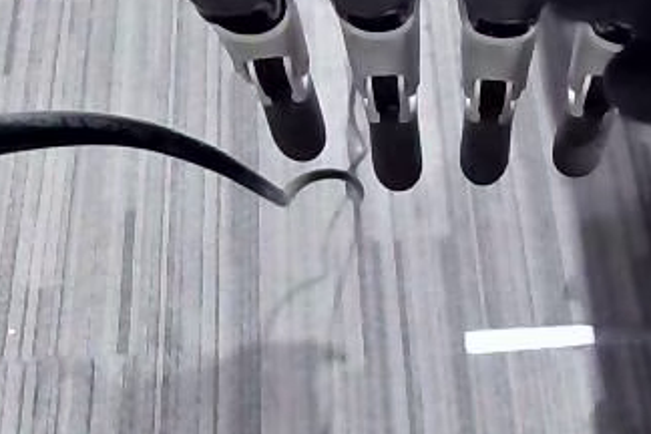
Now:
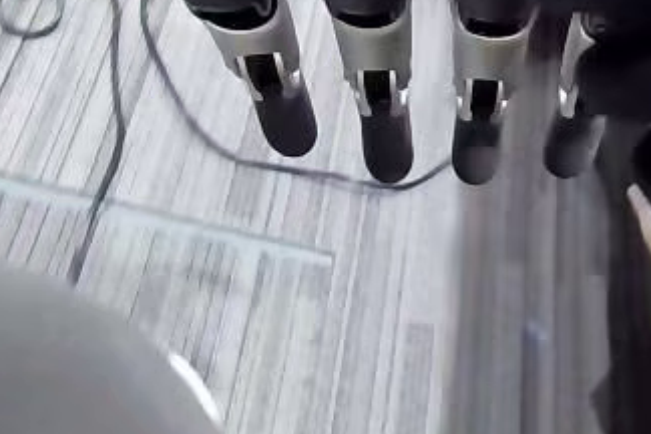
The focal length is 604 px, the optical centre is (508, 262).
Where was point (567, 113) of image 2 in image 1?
on the gripper
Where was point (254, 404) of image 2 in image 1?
hidden
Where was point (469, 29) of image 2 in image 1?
on the gripper
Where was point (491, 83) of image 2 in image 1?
on the gripper
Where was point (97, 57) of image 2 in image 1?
out of view
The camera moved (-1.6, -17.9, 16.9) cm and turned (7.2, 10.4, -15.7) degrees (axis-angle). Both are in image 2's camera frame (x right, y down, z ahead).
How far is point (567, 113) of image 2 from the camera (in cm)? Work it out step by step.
Same point in image 1: it moves with the camera, so can't triangulate
Depth ~ 14.6 cm
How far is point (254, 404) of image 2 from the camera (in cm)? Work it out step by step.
Same point in image 1: hidden, so can't triangulate
Depth ~ 51.5 cm
